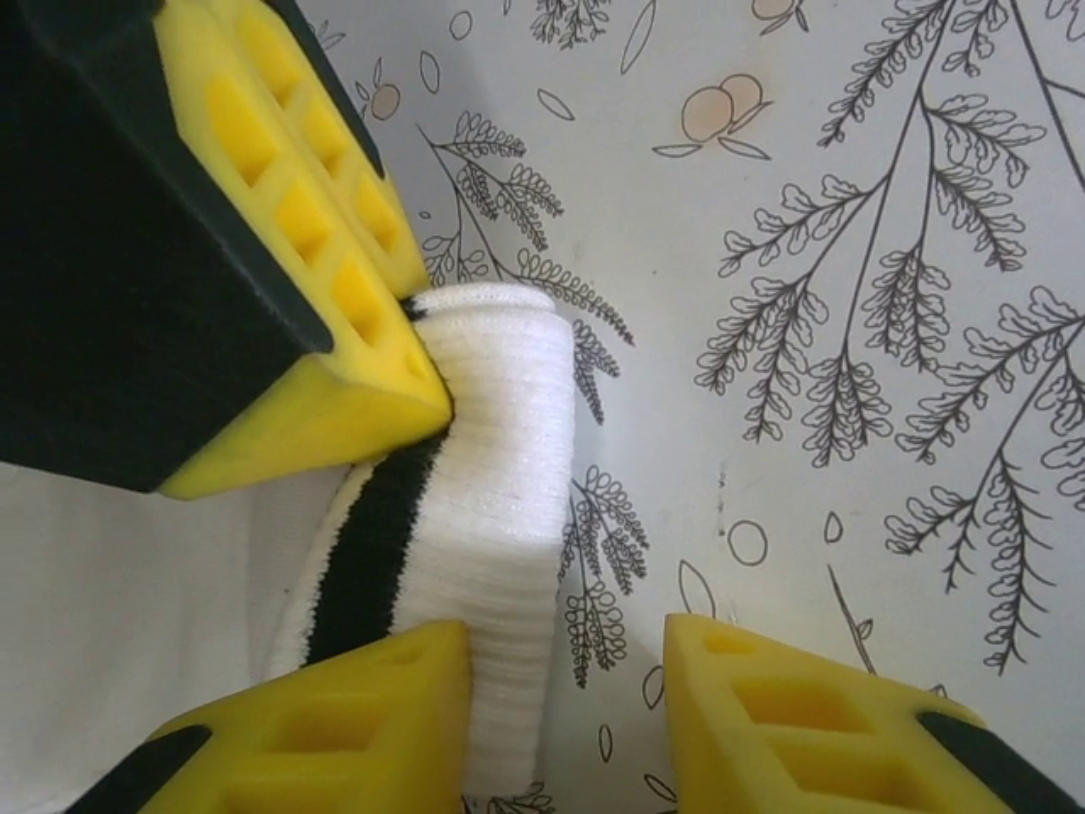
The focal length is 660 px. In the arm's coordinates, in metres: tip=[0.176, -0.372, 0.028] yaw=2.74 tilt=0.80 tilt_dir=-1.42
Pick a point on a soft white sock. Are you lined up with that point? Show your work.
Soft white sock: pixel (443, 529)
Going straight down, the gripper lands at: (598, 639)
Gap right in the picture ≈ -0.015 m
Gap up in the picture ≈ 0.017 m
Picture right, in the arm's axes = (cos(yaw), sin(yaw)) = (cos(2.74), sin(2.74)) = (-0.920, 0.391)
Picture up, in the arm's axes = (-sin(yaw), cos(yaw)) = (-0.391, -0.920)
Move = gap right × picture right + gap up × picture up = -0.015 × (-0.920, 0.391) + 0.017 × (-0.391, -0.920) = (0.007, -0.022) m
Target = tip + move = (0.176, -0.372) + (0.007, -0.022) = (0.183, -0.394) m
Distance to move = √(0.007² + (-0.022)²) = 0.023 m
Lined up (within 0.02 m)? 0.023 ≥ 0.02, so no
